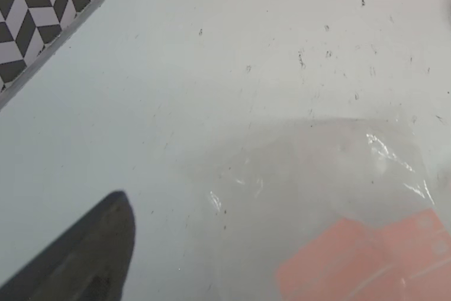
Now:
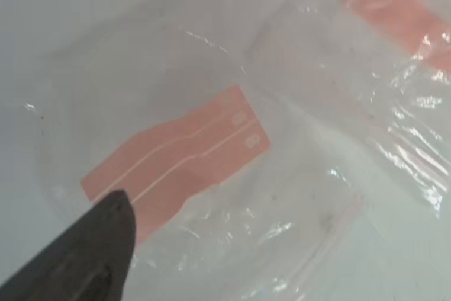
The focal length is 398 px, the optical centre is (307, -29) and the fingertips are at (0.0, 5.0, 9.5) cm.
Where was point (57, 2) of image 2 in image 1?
[234, 122]
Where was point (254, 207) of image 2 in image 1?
out of view
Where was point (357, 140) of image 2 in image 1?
out of view
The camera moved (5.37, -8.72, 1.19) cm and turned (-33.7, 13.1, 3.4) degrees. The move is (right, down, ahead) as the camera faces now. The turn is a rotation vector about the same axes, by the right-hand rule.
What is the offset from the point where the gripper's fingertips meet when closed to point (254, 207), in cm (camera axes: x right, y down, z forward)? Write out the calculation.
In image 1: out of view, so can't triangulate
Depth by eye ≈ 22.8 cm
Right of the camera ≈ -3.1 cm
Down from the camera ≈ 12.6 cm
Offset = (right, down, depth) - fingertips = (-3.1, 12.6, 22.8) - (0.0, 5.0, 9.5) = (-3.1, 7.6, 13.3) cm
Would closing now pinch that exact spot? no
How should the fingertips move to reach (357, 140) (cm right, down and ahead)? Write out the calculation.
In image 1: out of view, so can't triangulate
Depth by eye ≈ 25.0 cm
Right of the camera ≈ 3.1 cm
Down from the camera ≈ 9.9 cm
Offset = (right, down, depth) - fingertips = (3.1, 9.9, 25.0) - (0.0, 5.0, 9.5) = (3.1, 4.9, 15.5) cm
Would closing now pinch that exact spot? no
